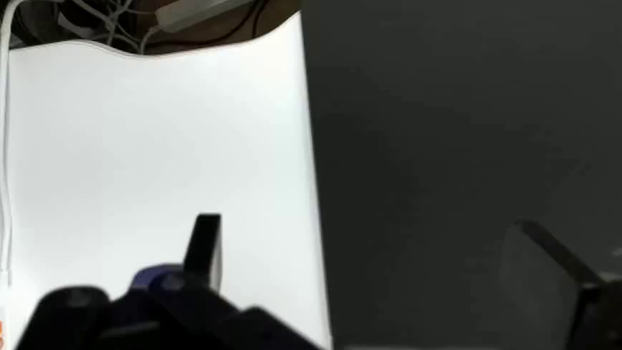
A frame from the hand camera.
**what is distance of the spot at pixel (277, 270) to the camera
A rough figure will do. Answer in a sentence.**
From the lens, the spot at pixel (277, 270) is about 0.63 metres away.

**Length of the straight line joining the spot at pixel (552, 295) and the spot at pixel (365, 223)? A rough figure will do. Answer in a sentence.**
Measured point to point, the spot at pixel (552, 295) and the spot at pixel (365, 223) are 0.47 metres apart.

**How far does the camera sit from the spot at pixel (166, 195)? A rough figure will do. Answer in a sentence.**
From the lens, the spot at pixel (166, 195) is about 0.60 metres away.

**Give me the range from the camera to the spot at pixel (329, 75). A rough figure will do. Answer in a sentence.**
The distance from the camera to the spot at pixel (329, 75) is 0.56 metres.

**Now determine: the spot at pixel (365, 223) or the spot at pixel (552, 295), which is farther from the camera? Answer in a sentence.**
Ranking the spot at pixel (365, 223) and the spot at pixel (552, 295) by depth, the farther comes out as the spot at pixel (365, 223).

**Estimate the camera's range to the spot at pixel (151, 131). A rough figure will do. Answer in a sentence.**
The scene depth at the spot at pixel (151, 131) is 0.57 metres.

**What distance separates the spot at pixel (343, 77) from the camera? A rough figure will do. Answer in a sentence.**
The spot at pixel (343, 77) sits 0.56 metres from the camera.

